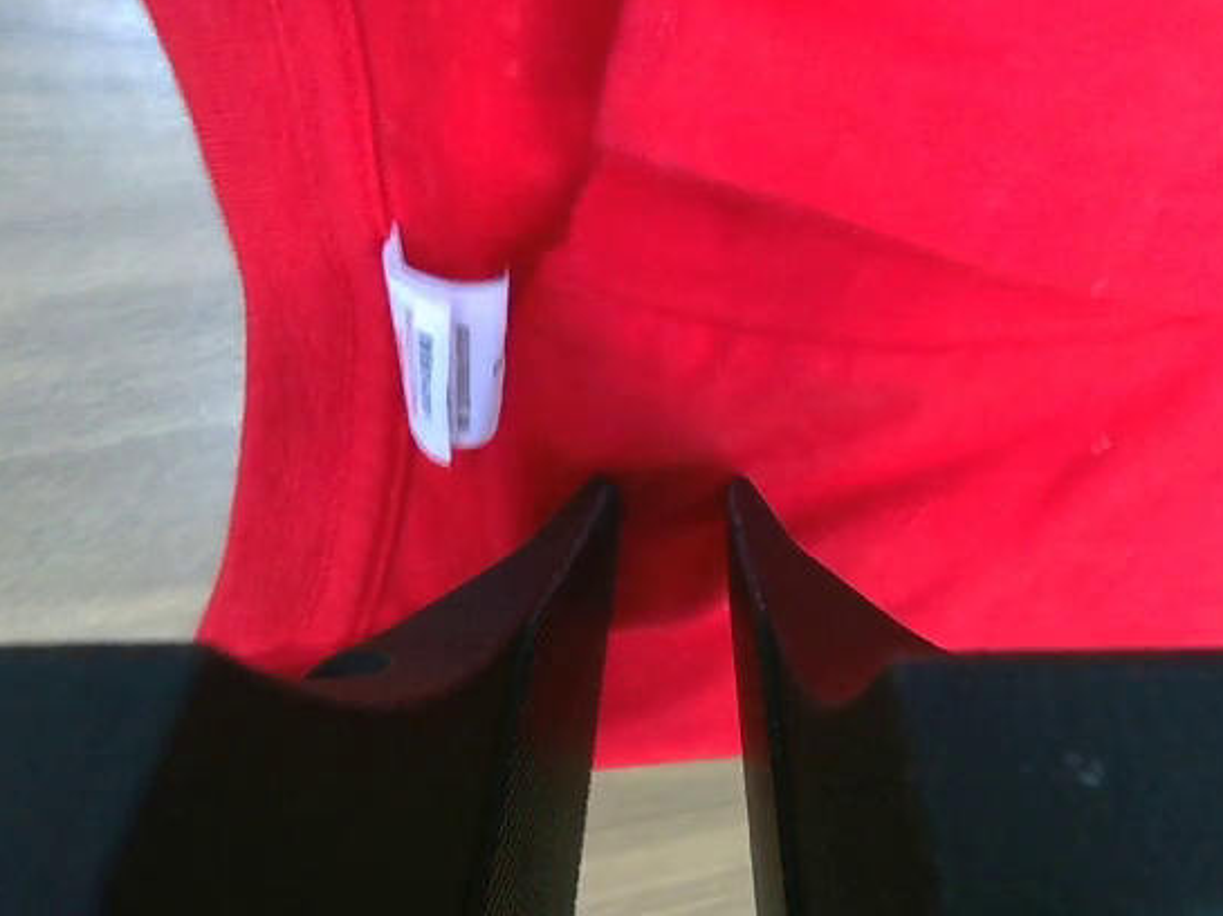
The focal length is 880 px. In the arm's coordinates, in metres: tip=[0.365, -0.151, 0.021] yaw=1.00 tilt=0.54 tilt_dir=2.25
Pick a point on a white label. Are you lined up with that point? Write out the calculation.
White label: pixel (449, 322)
Spot straight below the gripper: (659, 485)
Gap right in the picture ≈ -0.032 m
Gap up in the picture ≈ 0.034 m
Picture right, in the arm's axes = (cos(yaw), sin(yaw)) = (cos(1.00), sin(1.00)) = (0.540, 0.841)
Picture up, in the arm's axes = (-sin(yaw), cos(yaw)) = (-0.841, 0.540)
Move = gap right × picture right + gap up × picture up = -0.032 × (0.540, 0.841) + 0.034 × (-0.841, 0.540) = (-0.046, -0.009) m
New position = tip + move = (0.365, -0.151) + (-0.046, -0.009) = (0.319, -0.160) m
Length of the move = √((-0.046)² + (-0.009)²) = 0.047 m
Lined up (within 0.02 m)? 0.047 ≥ 0.02, so no
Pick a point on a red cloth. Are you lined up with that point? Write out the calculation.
Red cloth: pixel (948, 191)
Spot straight below the gripper: (659, 485)
Gap right in the picture ≈ 0.044 m
Gap up in the picture ≈ 0.051 m
Picture right, in the arm's axes = (cos(yaw), sin(yaw)) = (cos(1.00), sin(1.00)) = (0.540, 0.841)
Picture up, in the arm's axes = (-sin(yaw), cos(yaw)) = (-0.841, 0.540)
Move = gap right × picture right + gap up × picture up = 0.044 × (0.540, 0.841) + 0.051 × (-0.841, 0.540) = (-0.019, 0.065) m
New position = tip + move = (0.365, -0.151) + (-0.019, 0.065) = (0.346, -0.086) m
Length of the move = √((-0.019)² + 0.065²) = 0.068 m
Lined up (within 0.02 m)? 0.068 ≥ 0.02, so no
